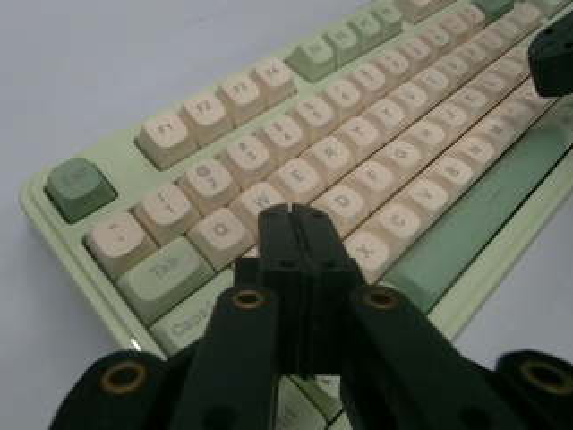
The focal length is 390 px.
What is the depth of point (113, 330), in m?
0.120
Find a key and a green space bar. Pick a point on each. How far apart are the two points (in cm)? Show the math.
Key: at (174, 271), depth ~ 12.5 cm
Green space bar: at (423, 273), depth ~ 13.3 cm
Gap in the image plane ~ 8.4 cm
Depth gap = 13.3 - 12.5 = 0.8 cm
Distance = sqrt(gap in the image plane**2 + depth gap**2) = sqrt(8.4**2 + 0.8**2) = 8.4 cm
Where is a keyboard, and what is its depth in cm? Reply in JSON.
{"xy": [387, 126], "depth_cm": 16.9}
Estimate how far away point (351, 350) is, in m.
0.069
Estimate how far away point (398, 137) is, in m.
0.170
